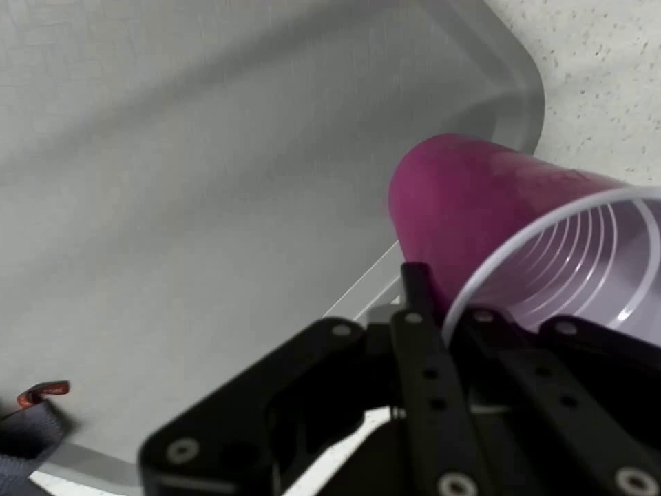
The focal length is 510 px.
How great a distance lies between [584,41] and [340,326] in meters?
0.237

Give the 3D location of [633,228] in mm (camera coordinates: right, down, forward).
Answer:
(108, -7, 180)

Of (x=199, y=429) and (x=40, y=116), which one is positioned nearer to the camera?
(x=199, y=429)

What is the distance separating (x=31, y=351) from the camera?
13.03 inches

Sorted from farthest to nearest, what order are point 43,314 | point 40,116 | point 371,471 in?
point 43,314
point 40,116
point 371,471

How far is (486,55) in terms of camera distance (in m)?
0.265

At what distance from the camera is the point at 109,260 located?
30.3 cm

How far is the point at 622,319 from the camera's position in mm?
185

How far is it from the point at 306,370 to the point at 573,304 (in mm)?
137

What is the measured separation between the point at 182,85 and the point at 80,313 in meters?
0.163

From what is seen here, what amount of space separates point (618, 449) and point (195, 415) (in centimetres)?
7.1

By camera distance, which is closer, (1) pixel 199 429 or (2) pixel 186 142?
(1) pixel 199 429

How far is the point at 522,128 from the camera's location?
0.288 metres

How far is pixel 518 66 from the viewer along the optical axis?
268 mm

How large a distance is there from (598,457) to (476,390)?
4.9 centimetres

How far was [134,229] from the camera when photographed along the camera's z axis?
29.4cm

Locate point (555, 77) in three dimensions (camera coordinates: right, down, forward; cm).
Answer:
(12.3, -9.3, 27.7)

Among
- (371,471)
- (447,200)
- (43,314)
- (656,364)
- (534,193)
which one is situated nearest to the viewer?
(371,471)

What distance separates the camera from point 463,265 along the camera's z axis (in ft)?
0.458

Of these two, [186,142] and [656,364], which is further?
[186,142]

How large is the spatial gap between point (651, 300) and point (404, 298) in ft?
0.316

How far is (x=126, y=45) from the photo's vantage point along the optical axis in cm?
24.2

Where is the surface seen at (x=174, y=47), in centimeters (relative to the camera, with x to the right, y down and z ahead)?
(-7.6, -9.8, 24.6)
